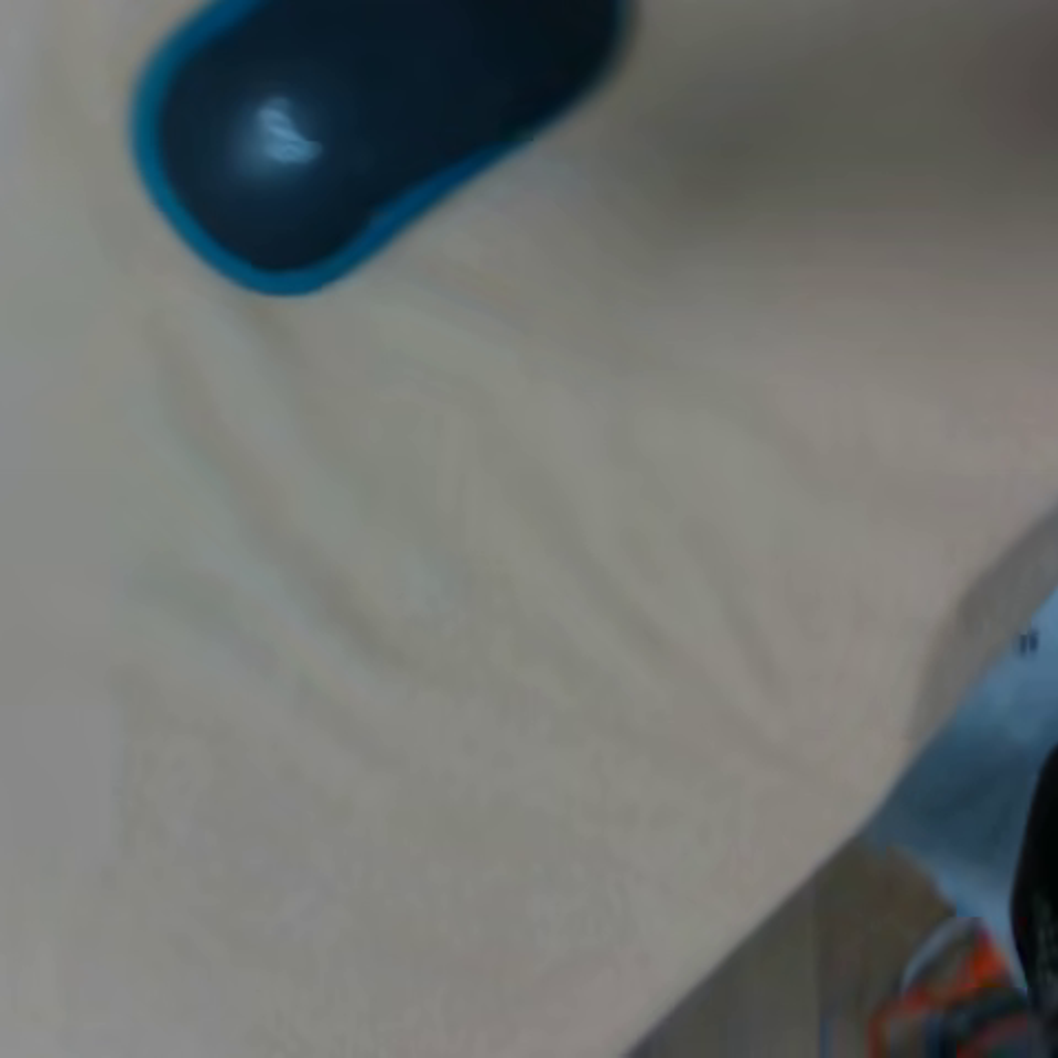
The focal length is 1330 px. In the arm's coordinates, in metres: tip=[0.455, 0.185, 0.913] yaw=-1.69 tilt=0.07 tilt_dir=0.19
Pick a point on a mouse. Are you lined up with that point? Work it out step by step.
Mouse: at (300, 126)
Where the gripper would land: (431, 404)
Error right in the picture ~ -0.023 m
Error up in the picture ~ 0.059 m
Picture right, in the arm's axes = (cos(yaw), sin(yaw)) = (cos(-1.69), sin(-1.69)) = (-0.119, -0.993)
Picture up, in the arm's axes = (-sin(yaw), cos(yaw)) = (0.993, -0.119)
Move = error right * picture right + error up * picture up = -0.023 * (-0.119, -0.993) + 0.059 * (0.993, -0.119) = (0.061, 0.016) m
Target = tip + move = (0.455, 0.185) + (0.061, 0.016) = (0.516, 0.201) m
Length of the move = sqrt(0.061**2 + 0.016**2) = 0.063 m
Lined up (within 0.02 m)? 0.063 >= 0.02, so no
